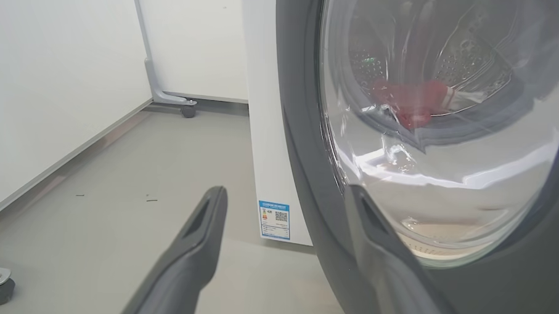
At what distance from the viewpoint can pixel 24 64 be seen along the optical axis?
0.713 m

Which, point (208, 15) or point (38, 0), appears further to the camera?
point (208, 15)

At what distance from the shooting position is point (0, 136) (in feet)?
2.294

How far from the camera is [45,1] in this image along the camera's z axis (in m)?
0.724

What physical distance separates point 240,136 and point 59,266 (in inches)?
23.67

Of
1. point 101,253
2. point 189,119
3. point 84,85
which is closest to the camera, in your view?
point 101,253

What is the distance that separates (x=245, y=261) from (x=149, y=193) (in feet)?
1.167

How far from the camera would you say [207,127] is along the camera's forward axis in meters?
1.103

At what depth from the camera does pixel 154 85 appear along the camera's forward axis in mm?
1172

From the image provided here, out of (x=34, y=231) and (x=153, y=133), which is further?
(x=153, y=133)

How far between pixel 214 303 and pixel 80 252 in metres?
0.336

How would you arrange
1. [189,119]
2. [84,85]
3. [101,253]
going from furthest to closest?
1. [189,119]
2. [84,85]
3. [101,253]

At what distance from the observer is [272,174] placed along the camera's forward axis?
1.762 feet

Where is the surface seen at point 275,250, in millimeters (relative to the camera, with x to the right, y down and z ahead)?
(-8, 193, 640)

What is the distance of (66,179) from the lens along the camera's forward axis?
0.875 metres

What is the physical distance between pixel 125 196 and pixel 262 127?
512 millimetres

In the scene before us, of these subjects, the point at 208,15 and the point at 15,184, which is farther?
the point at 208,15

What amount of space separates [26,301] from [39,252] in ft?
0.412

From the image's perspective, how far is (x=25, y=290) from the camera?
579mm

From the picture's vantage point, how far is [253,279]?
584 millimetres

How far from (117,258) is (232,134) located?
1.745ft

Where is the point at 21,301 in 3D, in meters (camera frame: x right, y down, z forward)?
(-0.480, 0.272, 0.558)

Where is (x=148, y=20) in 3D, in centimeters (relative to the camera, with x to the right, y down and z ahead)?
(-46.6, -48.6, 104.2)
